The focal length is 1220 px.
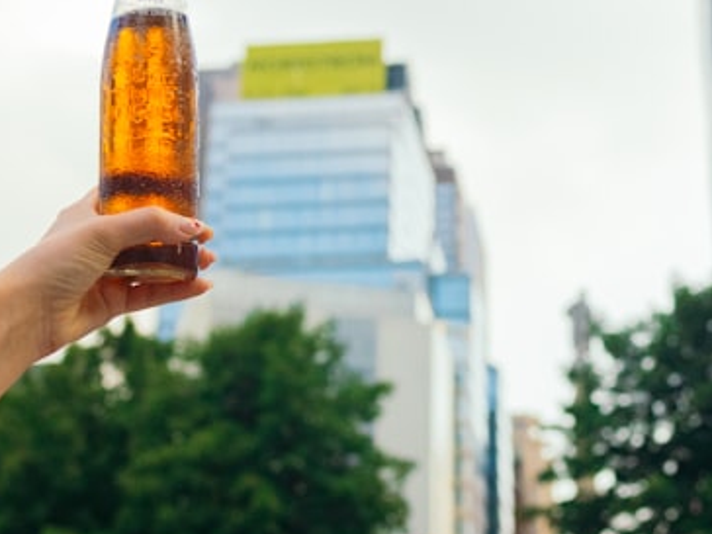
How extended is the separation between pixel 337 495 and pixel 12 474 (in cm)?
848

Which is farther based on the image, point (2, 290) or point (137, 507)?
point (137, 507)

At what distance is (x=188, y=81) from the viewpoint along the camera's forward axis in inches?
90.3

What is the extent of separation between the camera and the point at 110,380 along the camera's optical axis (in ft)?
128

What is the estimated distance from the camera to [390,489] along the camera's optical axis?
3262cm

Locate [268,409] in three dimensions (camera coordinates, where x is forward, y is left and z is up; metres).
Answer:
(31.98, 2.17, -3.64)

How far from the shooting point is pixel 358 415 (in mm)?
32981

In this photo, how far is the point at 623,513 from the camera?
2905 cm

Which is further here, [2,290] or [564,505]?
[564,505]

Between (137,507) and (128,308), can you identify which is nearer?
(128,308)

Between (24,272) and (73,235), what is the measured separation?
0.31 feet

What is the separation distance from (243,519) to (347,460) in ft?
14.4

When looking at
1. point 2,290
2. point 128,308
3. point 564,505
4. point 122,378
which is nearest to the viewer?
point 2,290

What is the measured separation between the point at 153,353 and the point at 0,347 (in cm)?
3488

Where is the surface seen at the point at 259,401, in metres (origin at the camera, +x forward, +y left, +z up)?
(32.18, 2.43, -3.46)

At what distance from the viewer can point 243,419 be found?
32800 mm

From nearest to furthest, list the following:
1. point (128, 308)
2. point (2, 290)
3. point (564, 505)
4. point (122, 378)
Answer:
1. point (2, 290)
2. point (128, 308)
3. point (564, 505)
4. point (122, 378)

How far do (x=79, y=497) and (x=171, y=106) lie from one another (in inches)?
1301

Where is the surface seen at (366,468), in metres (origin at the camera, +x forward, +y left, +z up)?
(31.86, -0.33, -5.15)

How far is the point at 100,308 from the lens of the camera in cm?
202

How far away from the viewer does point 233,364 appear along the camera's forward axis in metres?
33.0

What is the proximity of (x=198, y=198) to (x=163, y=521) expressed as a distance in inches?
1102

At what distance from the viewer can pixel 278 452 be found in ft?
104
